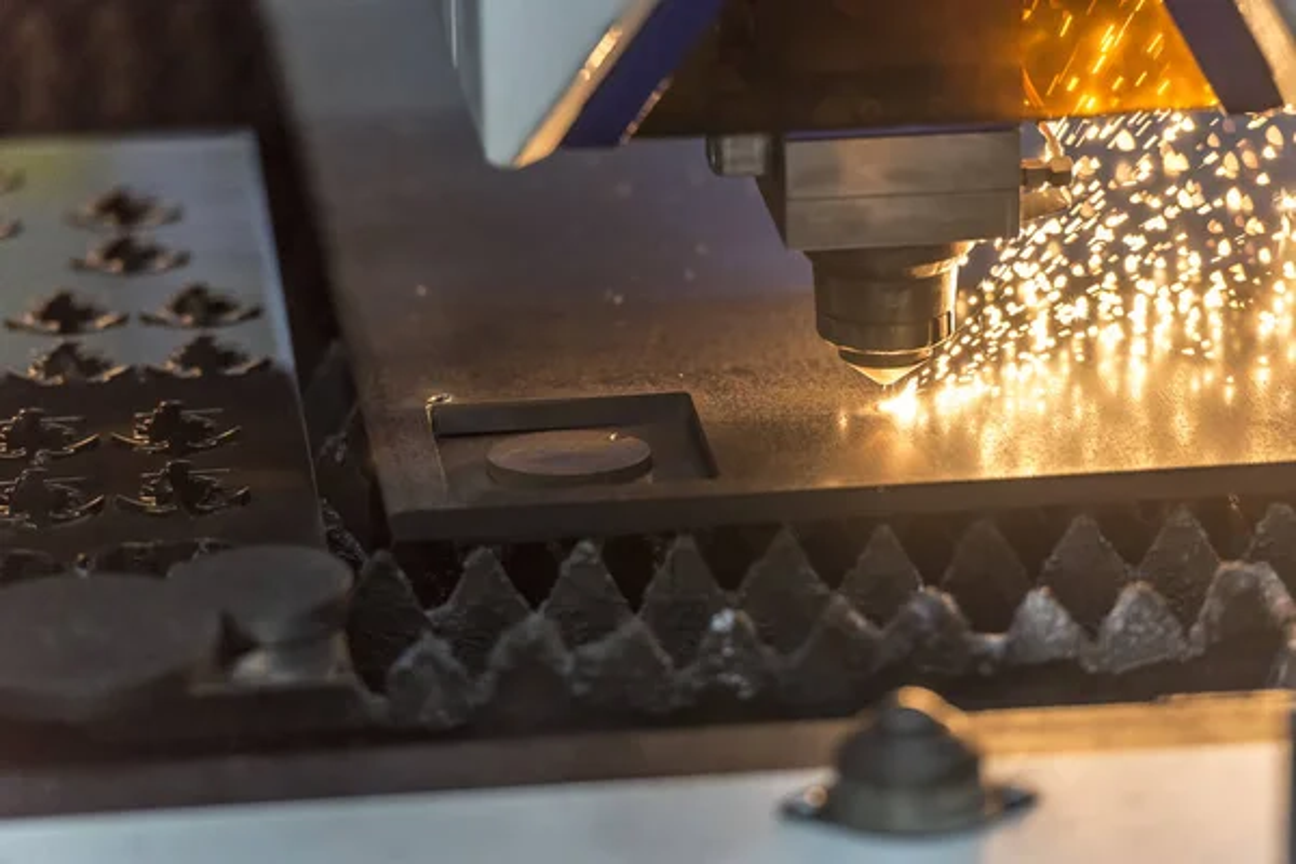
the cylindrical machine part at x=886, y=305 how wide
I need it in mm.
46 millimetres
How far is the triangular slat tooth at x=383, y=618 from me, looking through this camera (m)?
0.918 metres
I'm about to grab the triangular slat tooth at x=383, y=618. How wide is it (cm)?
2.6 centimetres
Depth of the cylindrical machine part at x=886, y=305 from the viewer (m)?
0.931 metres
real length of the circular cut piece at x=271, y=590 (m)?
0.053 metres
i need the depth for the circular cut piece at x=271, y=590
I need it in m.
0.869 metres
